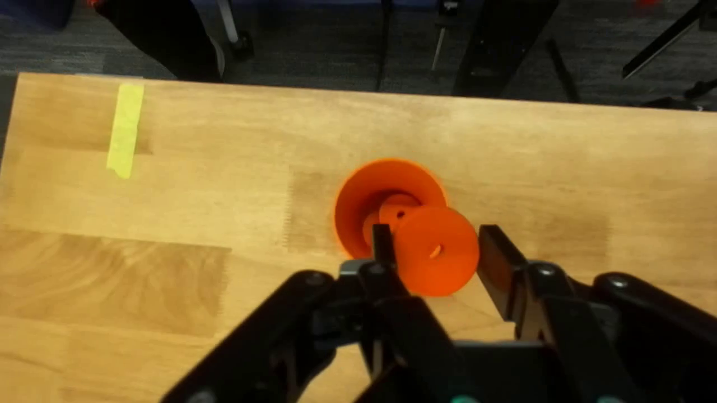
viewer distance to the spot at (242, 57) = 46.7 inches.
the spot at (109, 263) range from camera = 14.2 inches.
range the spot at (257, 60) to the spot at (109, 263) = 37.4 inches.
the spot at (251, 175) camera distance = 14.3 inches.
